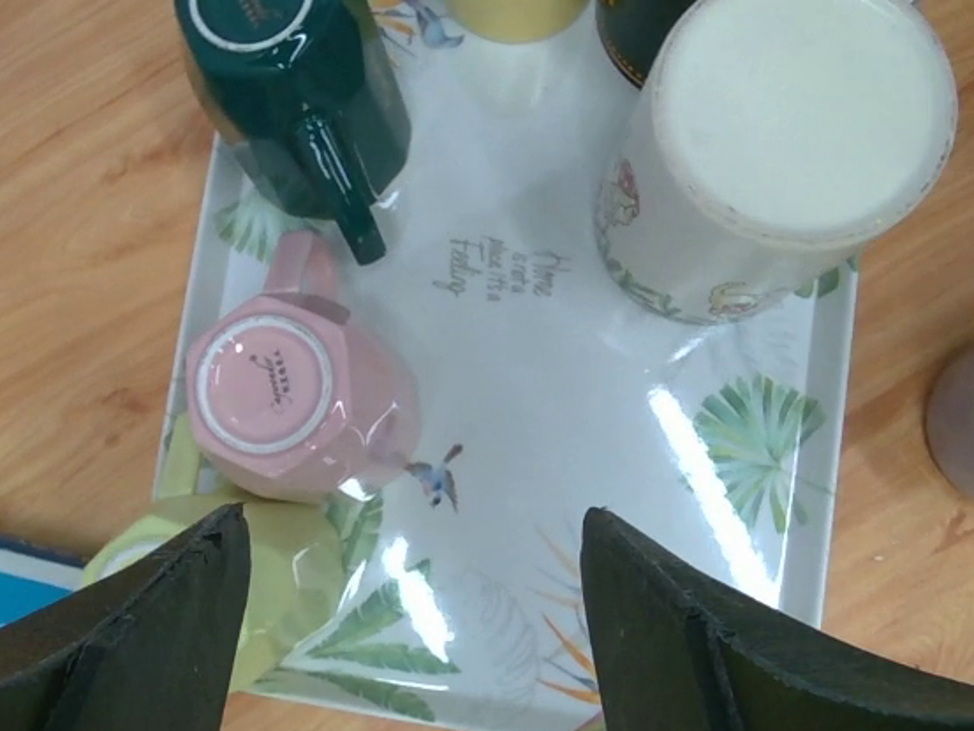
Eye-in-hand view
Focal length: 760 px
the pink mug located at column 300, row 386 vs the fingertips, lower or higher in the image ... higher
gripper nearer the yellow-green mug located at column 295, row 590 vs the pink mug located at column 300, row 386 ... pink mug
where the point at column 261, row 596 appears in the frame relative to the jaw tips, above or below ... below
